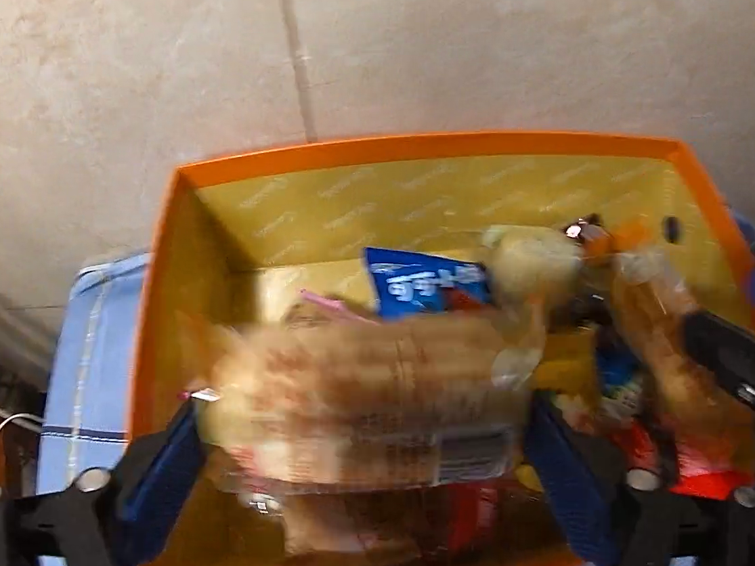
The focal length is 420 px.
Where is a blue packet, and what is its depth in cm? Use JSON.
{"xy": [426, 282], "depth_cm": 26.7}
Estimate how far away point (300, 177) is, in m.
0.231
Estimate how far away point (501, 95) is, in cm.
20.1
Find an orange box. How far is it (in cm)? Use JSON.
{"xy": [139, 380], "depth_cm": 15.6}
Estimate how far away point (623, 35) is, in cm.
15.7
